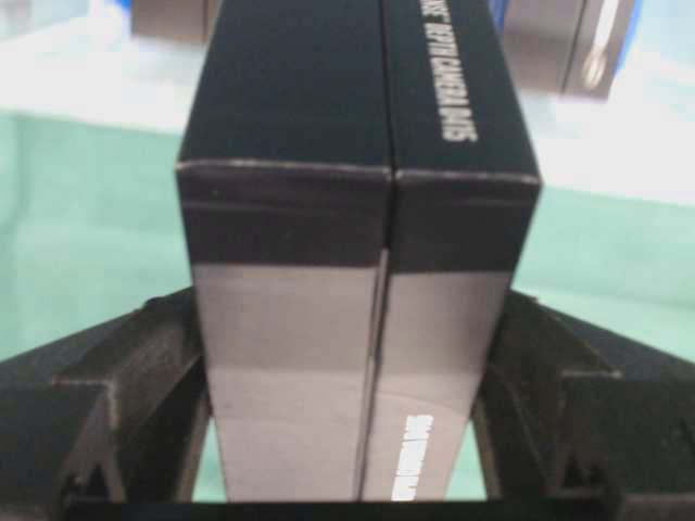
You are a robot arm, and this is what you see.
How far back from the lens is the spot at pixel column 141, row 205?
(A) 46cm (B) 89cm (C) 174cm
(A) 46cm

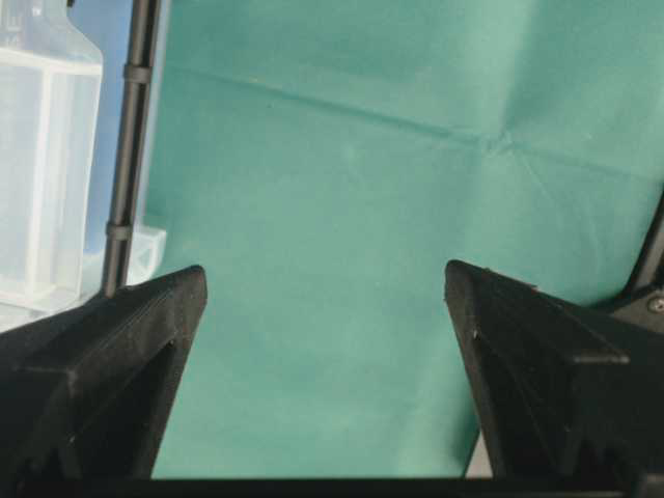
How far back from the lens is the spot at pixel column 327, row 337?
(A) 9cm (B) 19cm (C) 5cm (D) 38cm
(D) 38cm

